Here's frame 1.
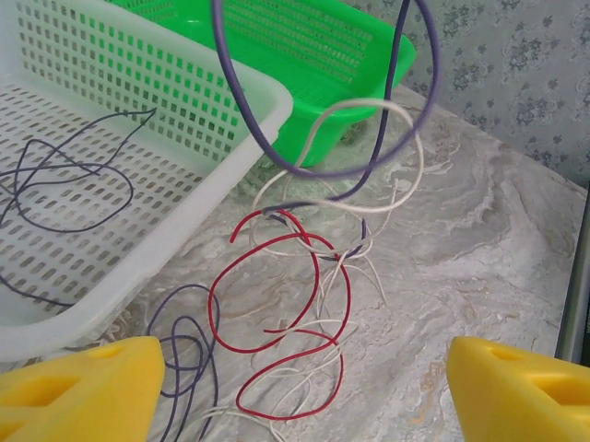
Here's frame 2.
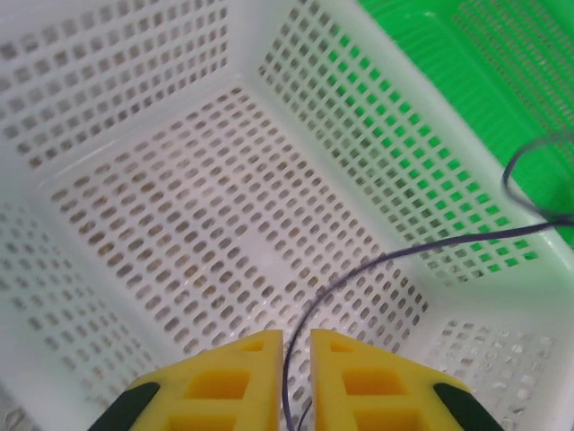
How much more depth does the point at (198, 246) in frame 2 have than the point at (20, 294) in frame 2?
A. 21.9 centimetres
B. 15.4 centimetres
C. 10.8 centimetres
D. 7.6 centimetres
C. 10.8 centimetres
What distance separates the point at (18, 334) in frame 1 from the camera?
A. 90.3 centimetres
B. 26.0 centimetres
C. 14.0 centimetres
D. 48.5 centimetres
C. 14.0 centimetres
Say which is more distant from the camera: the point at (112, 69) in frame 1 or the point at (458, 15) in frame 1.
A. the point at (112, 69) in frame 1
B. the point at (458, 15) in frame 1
B. the point at (458, 15) in frame 1
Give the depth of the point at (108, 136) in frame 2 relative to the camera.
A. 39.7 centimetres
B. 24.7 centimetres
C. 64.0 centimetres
B. 24.7 centimetres
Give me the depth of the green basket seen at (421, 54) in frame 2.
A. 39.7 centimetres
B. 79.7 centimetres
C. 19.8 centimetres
A. 39.7 centimetres
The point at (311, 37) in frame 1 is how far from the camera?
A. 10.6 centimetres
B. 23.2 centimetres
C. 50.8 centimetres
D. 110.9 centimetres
C. 50.8 centimetres
